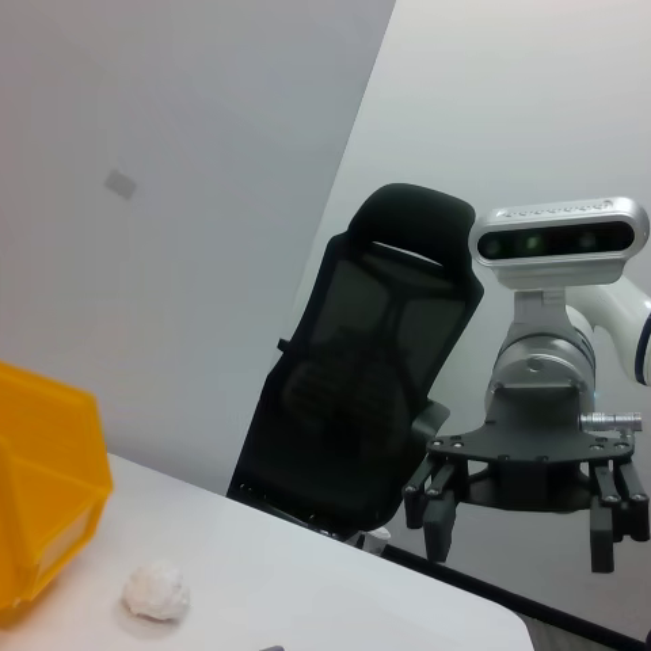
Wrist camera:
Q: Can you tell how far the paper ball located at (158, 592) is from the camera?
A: 21.9 inches.
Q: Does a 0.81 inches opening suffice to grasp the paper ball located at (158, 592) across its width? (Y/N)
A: N.
